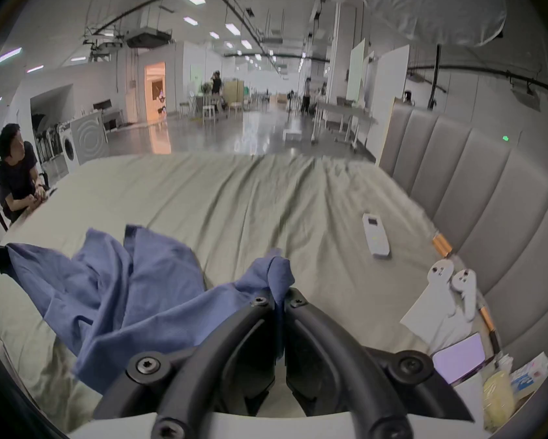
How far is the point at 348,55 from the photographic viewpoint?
139.55 inches

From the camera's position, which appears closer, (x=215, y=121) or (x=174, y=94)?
(x=215, y=121)

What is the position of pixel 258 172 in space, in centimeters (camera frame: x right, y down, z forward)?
(-5.9, -17.9, 68.5)

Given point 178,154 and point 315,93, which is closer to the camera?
point 178,154

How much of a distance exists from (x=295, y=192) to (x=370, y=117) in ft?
9.893

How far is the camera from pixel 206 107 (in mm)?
3856

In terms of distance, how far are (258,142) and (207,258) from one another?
2.854m

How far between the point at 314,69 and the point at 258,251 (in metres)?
7.061

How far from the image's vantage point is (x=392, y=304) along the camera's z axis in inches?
11.02

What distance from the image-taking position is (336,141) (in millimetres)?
3281

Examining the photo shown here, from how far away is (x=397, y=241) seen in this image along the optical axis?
1.357 ft

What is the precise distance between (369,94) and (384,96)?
725mm

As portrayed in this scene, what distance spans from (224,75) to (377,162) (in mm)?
7114

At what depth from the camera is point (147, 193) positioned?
0.530 m

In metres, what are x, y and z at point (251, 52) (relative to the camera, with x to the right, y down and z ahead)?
(-0.883, -5.881, 4.759)

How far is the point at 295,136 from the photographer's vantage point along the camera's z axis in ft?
9.570

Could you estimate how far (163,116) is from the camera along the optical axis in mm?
5558

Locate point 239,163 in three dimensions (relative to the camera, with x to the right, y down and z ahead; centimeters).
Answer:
(-14.9, -23.8, 75.3)

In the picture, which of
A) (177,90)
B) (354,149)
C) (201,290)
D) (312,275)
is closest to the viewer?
(201,290)

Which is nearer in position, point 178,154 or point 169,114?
point 178,154

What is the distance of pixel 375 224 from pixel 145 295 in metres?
0.541

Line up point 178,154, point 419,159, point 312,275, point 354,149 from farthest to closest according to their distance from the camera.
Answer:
point 354,149 → point 178,154 → point 419,159 → point 312,275

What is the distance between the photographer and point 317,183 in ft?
2.074
